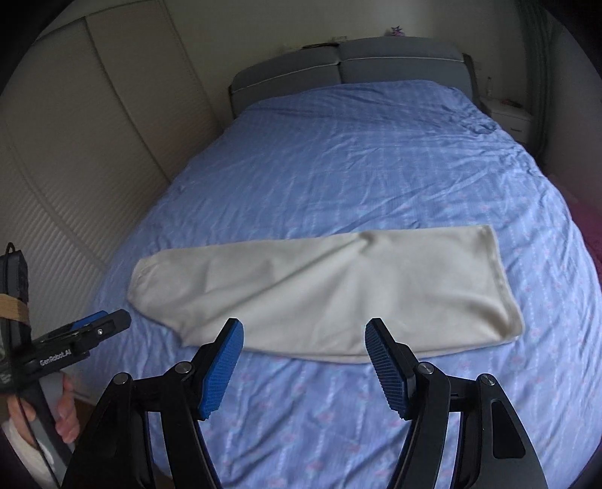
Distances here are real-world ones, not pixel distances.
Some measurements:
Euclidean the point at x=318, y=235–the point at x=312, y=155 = 0.392 m.
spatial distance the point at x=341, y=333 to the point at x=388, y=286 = 0.114 m.
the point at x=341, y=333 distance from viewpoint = 0.352 m.
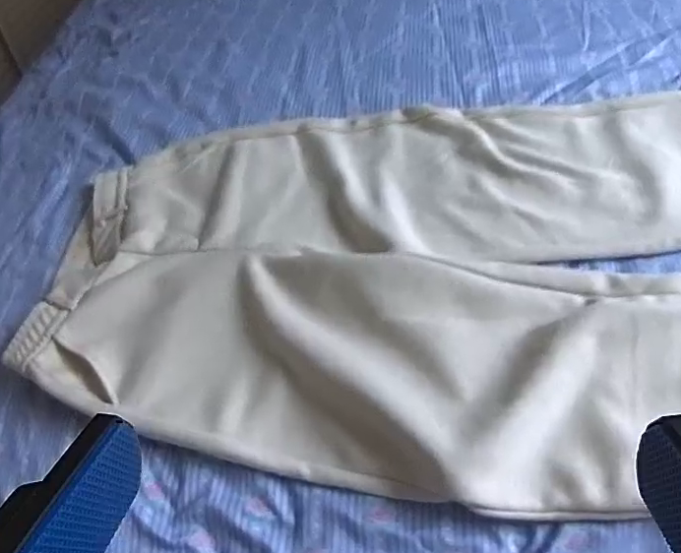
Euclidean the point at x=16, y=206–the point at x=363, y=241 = 0.526 m.
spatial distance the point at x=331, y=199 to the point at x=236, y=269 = 0.129 m.
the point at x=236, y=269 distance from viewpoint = 0.593 m.
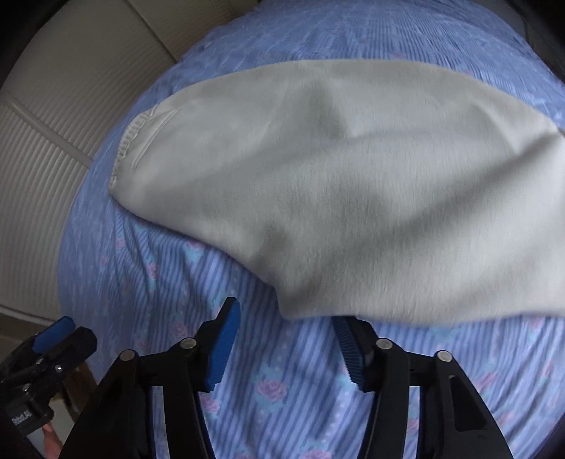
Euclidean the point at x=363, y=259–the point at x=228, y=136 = 0.159 m.
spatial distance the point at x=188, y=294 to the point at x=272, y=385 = 0.094 m.
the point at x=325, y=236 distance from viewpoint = 0.124 m.
